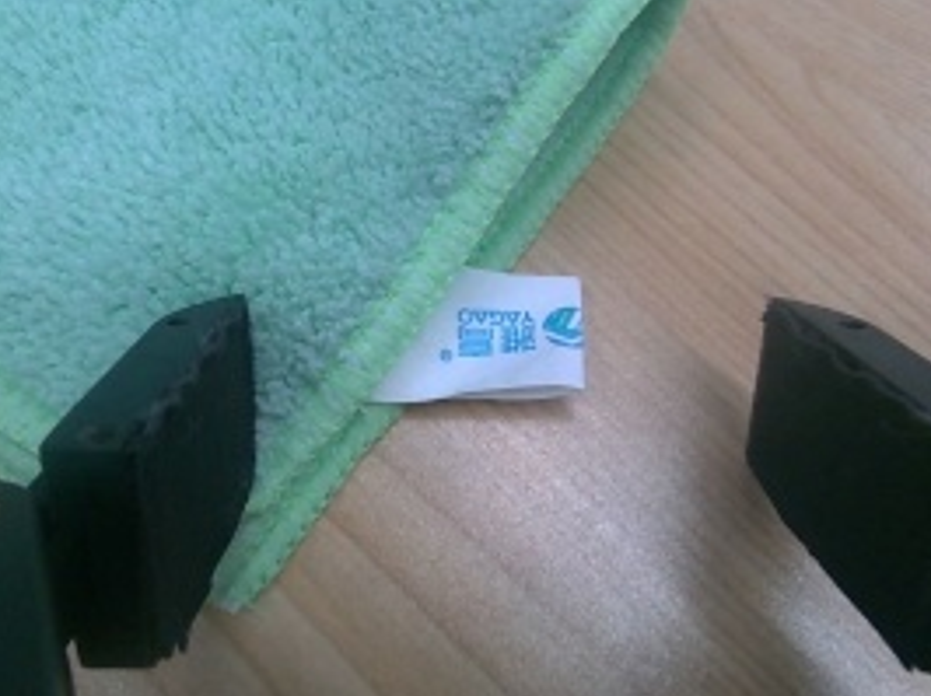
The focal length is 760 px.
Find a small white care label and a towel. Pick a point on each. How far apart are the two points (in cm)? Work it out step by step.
Small white care label: pixel (498, 344), depth ≈ 10.9 cm
Towel: pixel (89, 103), depth ≈ 10.3 cm
Difference in the image plane ≈ 6.5 cm
Depth difference = 10.9 − 10.3 = 0.6 cm
Total distance = √(difference in the image plane² + depth difference²) = √(6.5² + 0.6²) = 6.5 cm
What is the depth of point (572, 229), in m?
0.123
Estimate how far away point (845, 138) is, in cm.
13.1
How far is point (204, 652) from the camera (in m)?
0.097
